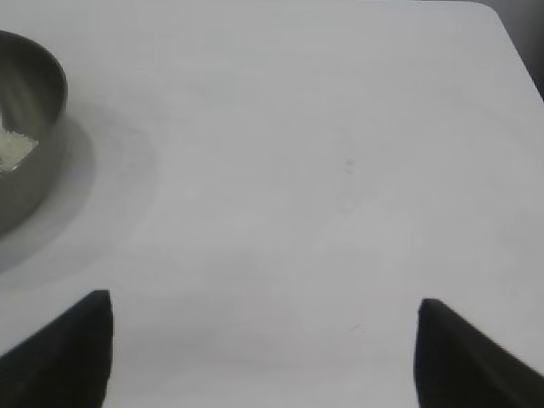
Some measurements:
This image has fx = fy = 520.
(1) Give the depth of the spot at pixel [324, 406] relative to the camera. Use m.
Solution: About 0.330 m from the camera.
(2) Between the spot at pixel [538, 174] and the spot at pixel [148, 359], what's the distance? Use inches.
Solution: About 14.2 in apart.
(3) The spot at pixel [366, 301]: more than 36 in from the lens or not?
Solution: nope
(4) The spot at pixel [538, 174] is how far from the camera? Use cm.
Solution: It's roughly 46.4 cm from the lens.
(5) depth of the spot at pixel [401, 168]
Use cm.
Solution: Maybe 46.7 cm.
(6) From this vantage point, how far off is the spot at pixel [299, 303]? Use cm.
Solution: About 37.7 cm from the camera.
